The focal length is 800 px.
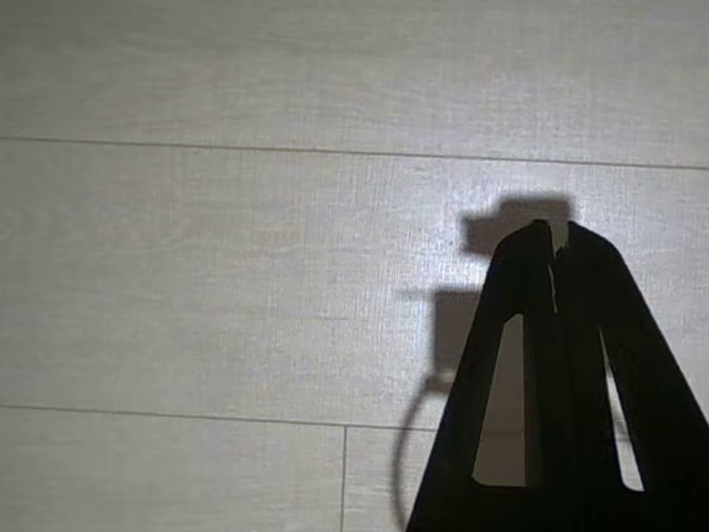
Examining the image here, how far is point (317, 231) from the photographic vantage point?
590 millimetres

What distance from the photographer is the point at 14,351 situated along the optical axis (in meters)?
0.636

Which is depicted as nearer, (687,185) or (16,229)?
(687,185)

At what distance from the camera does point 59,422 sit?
2.062ft

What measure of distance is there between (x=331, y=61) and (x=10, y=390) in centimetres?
34.0

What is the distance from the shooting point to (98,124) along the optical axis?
0.622 meters

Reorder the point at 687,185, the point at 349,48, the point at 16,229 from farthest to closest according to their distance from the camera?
the point at 16,229
the point at 349,48
the point at 687,185

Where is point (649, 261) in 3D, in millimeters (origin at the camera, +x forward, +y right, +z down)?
(547, 211, -4)

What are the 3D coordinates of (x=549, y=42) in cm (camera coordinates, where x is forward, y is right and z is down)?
(55.9, 13.9, -16.0)

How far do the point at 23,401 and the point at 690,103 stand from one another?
53.4cm

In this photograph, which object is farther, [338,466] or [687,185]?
[338,466]

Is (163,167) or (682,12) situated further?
(163,167)

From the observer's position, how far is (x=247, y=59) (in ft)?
1.970

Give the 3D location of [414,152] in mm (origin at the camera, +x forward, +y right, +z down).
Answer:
(577, 45, -82)

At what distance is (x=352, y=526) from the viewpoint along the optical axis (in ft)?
1.919

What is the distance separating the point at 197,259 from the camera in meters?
0.607

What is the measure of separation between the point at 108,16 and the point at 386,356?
319mm

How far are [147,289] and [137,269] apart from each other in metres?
0.017

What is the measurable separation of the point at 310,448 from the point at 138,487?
0.432 ft

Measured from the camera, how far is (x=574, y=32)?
55.6cm

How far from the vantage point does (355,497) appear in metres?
0.584

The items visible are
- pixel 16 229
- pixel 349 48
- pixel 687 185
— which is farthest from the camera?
pixel 16 229

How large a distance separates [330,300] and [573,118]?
0.219m
